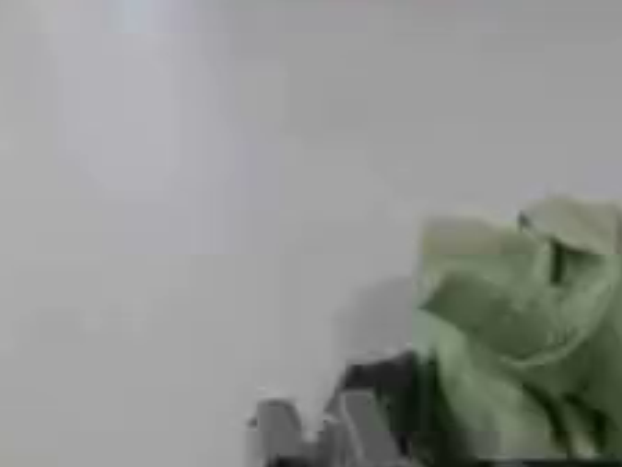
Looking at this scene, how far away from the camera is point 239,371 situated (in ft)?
0.846

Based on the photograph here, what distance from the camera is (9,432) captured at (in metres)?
0.251

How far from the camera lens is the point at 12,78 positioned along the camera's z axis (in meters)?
0.480

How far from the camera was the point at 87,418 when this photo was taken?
0.251 meters

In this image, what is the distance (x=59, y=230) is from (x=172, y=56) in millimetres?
170

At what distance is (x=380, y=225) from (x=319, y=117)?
0.099 metres

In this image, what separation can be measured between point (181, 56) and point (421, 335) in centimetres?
27.8

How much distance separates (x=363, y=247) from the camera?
302 mm

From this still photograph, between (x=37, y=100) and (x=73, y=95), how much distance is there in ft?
0.051

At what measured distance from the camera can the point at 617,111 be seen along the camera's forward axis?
14.23 inches

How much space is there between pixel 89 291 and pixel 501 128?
166mm

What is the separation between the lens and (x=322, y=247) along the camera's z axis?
1.004 ft

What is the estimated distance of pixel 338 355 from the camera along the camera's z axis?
257 millimetres

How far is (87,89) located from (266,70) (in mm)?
83

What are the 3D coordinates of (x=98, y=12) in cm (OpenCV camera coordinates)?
(-12.2, -13.1, 56.4)

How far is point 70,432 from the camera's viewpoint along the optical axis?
24.7cm

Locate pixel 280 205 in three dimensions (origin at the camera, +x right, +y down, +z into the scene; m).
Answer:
(-0.009, -0.010, 0.334)

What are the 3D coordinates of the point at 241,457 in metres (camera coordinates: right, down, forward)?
(-0.015, 0.053, 0.229)
